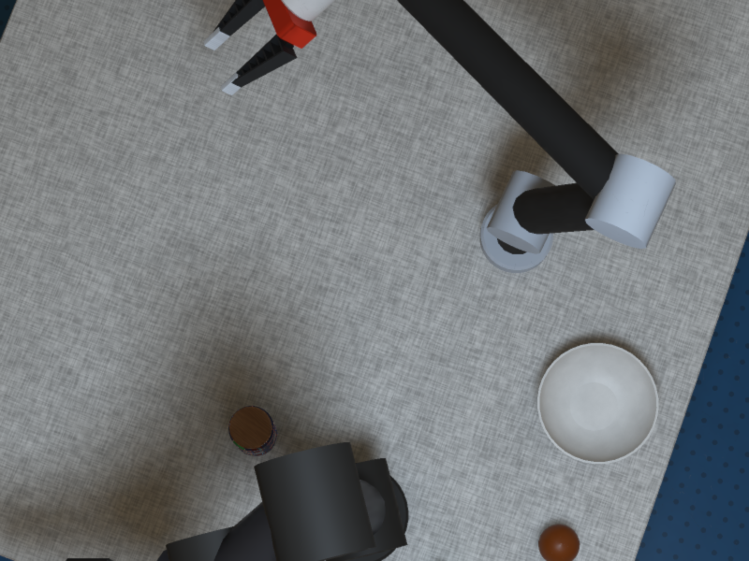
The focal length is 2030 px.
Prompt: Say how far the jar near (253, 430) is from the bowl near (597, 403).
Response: 0.50 meters.

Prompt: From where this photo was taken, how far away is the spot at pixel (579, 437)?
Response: 2.83 meters.

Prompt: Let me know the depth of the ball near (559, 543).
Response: 2.76 meters.

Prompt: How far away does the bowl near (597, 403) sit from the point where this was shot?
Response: 2.84 meters.

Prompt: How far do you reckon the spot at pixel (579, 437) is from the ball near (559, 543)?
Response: 0.16 meters.

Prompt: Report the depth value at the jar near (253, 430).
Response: 2.70 meters.

